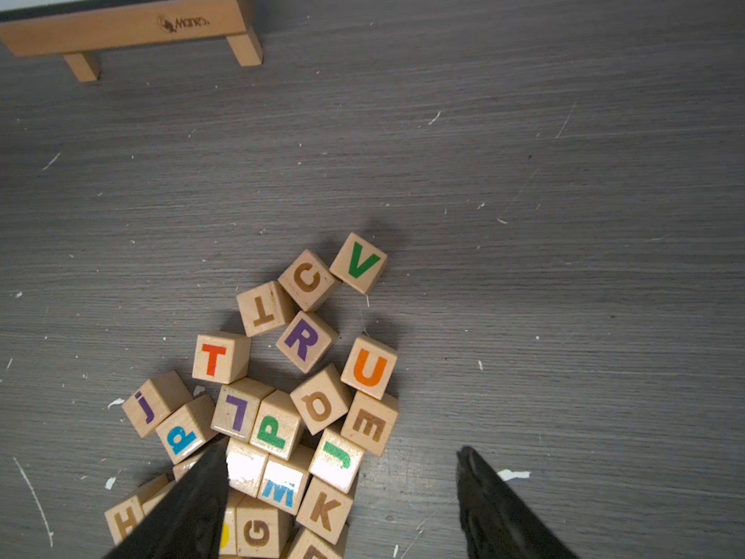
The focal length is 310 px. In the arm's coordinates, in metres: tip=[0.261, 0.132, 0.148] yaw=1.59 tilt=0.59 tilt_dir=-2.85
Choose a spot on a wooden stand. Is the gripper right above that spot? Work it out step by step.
Wooden stand: at (71, 36)
Where the gripper would land: (387, 385)
Gap right in the image ~ -0.227 m
Gap up in the image ~ 0.230 m
Image right, in the arm's axes = (cos(yaw), sin(yaw)) = (cos(1.59), sin(1.59)) = (-0.019, 1.000)
Image up, in the arm's axes = (-sin(yaw), cos(yaw)) = (-1.000, -0.019)
Move = gap right * image right + gap up * image up = -0.227 * (-0.019, 1.000) + 0.230 * (-1.000, -0.019) = (-0.226, -0.231) m
Goal = tip + move = (0.261, 0.132) + (-0.226, -0.231) = (0.035, -0.099) m
Distance to move = sqrt((-0.226)**2 + (-0.231)**2) = 0.323 m
Lined up (within 0.02 m)? 0.323 >= 0.02, so no
